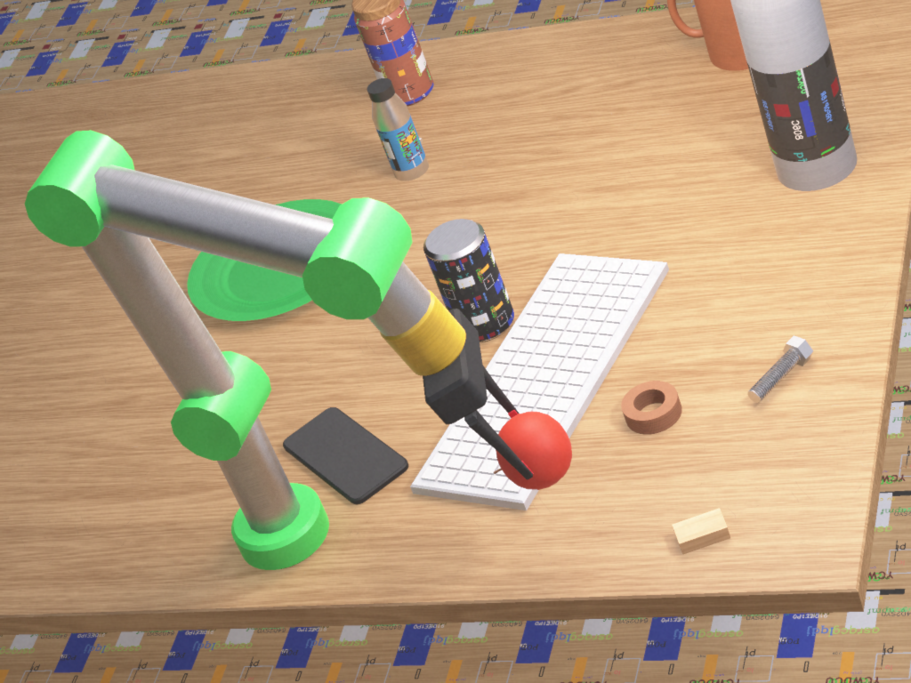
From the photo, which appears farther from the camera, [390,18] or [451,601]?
[390,18]

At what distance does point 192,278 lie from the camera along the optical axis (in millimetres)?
2669

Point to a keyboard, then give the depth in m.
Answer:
[546, 368], 2.357 m

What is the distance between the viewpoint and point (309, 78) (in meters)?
2.960

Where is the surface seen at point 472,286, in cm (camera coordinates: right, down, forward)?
(1.8, -5.7, 239.3)

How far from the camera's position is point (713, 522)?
2.120 m

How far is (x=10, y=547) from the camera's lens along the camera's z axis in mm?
2420

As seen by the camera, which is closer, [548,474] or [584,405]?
[548,474]

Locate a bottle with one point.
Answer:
[397, 132]

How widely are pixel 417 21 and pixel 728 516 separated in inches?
89.91

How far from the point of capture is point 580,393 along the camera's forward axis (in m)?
2.313

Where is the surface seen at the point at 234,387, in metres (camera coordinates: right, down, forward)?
(-0.207, 0.043, 2.165)

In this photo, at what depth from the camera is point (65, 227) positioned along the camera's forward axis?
6.654 feet

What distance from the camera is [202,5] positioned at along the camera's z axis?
14.985 ft

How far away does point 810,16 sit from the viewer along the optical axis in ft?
7.704

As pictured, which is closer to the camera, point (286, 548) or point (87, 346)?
point (286, 548)

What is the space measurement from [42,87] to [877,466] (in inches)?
107.10

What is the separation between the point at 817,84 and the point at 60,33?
2.574 metres

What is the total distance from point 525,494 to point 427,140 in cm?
67.6
